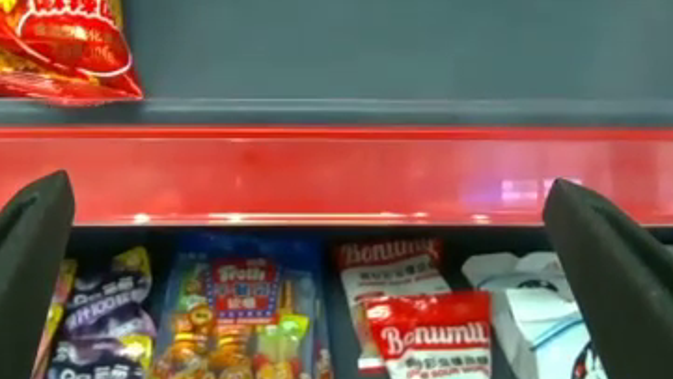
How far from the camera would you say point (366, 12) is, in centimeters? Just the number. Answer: 30.7
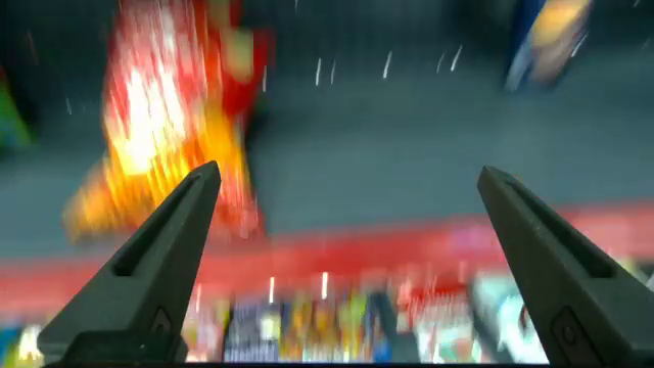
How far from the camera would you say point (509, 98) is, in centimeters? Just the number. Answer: 39.0
